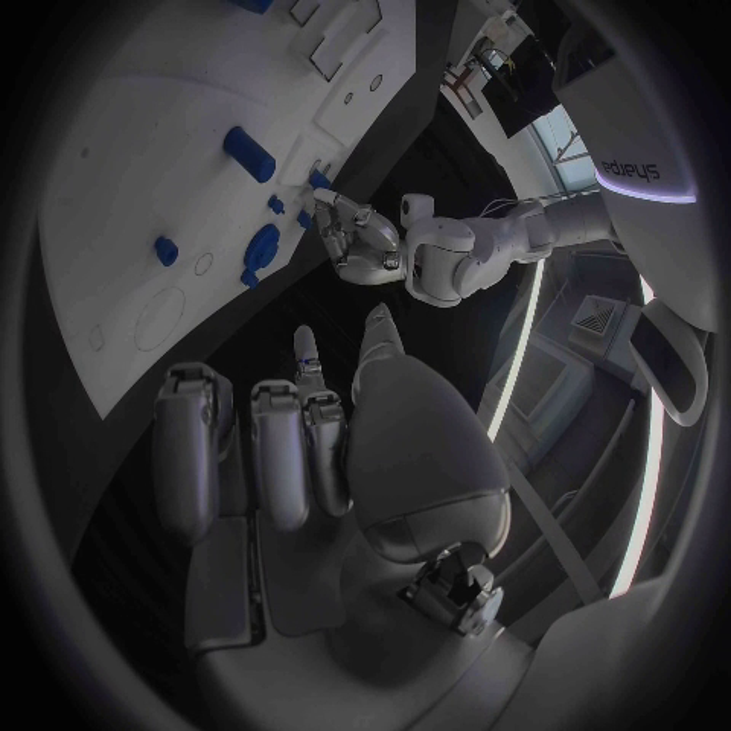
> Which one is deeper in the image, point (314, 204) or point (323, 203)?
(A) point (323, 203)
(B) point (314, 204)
B
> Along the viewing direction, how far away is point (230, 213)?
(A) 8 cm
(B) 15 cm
B
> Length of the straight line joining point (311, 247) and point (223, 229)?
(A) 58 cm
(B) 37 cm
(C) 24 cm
B
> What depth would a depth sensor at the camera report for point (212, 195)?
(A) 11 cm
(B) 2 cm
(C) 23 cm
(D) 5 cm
A
